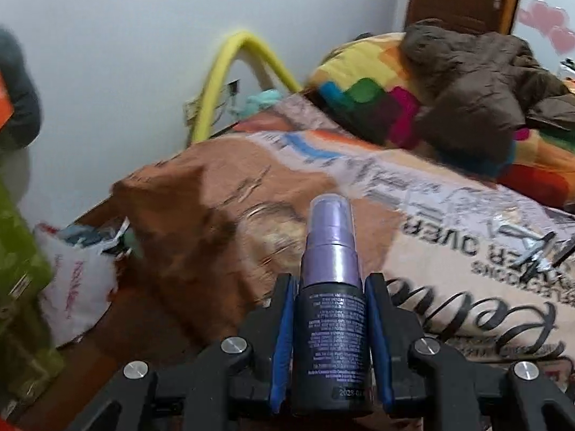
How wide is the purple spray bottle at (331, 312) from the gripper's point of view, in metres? 0.023 metres
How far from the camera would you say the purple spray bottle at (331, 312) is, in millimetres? 99 millimetres
